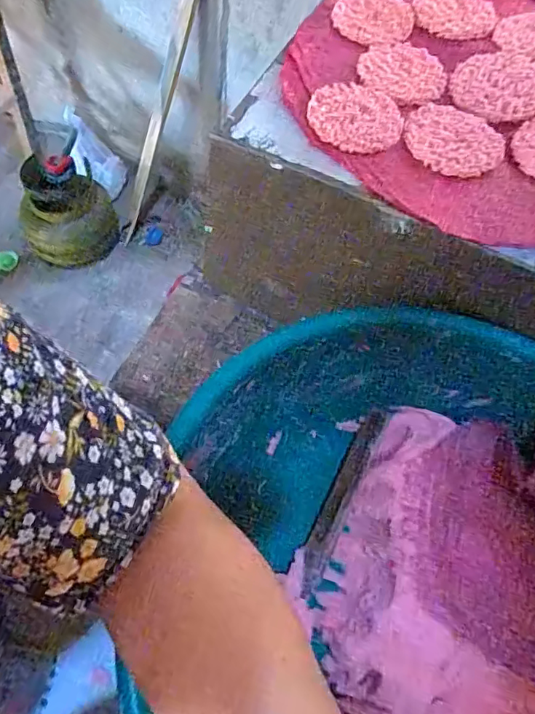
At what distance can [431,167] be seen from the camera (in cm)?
42.2

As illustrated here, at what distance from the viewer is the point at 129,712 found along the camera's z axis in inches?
11.99

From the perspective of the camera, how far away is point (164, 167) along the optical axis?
4.903ft

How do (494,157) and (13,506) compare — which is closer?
(13,506)

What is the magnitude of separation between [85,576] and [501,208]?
38.2 centimetres

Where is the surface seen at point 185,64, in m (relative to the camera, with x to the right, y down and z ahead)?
(-0.207, -0.739, 1.184)

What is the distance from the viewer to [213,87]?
3.923 feet

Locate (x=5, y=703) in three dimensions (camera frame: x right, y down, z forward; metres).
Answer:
(-0.214, 0.274, 0.434)

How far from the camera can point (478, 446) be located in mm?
494

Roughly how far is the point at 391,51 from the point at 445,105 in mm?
82

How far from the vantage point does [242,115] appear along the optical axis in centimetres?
41.2

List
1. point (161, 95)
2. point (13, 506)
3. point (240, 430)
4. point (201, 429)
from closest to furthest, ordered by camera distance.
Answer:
point (13, 506), point (201, 429), point (240, 430), point (161, 95)

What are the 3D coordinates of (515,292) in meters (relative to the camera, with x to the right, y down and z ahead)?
(0.189, -0.054, 0.417)

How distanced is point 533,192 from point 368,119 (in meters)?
0.143

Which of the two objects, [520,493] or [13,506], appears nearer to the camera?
[13,506]

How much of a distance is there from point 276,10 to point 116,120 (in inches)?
25.82

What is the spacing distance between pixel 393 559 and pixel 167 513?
0.913ft

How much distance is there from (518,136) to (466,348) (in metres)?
0.186

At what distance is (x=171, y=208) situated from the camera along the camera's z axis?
1570 millimetres

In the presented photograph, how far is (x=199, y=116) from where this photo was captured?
1.287m

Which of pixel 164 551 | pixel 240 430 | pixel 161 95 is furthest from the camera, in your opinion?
pixel 161 95

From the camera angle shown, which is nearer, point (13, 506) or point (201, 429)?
point (13, 506)

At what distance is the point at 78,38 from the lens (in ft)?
4.157
